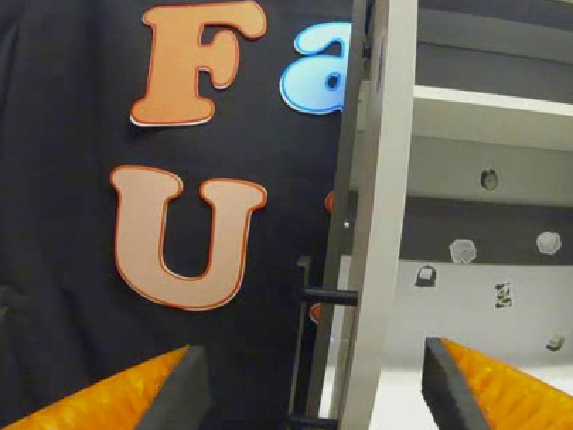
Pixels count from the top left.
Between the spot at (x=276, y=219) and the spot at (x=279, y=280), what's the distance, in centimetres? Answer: Roughly 3.6 cm.
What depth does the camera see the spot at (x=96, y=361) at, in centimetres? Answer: Roughly 24.6 cm.
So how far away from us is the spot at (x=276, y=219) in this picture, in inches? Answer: Roughly 9.1 in.
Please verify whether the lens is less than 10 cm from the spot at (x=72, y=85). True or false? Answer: False.
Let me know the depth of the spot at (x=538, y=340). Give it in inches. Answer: Roughly 8.8 in.
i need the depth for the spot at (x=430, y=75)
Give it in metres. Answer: Roughly 0.217 m.
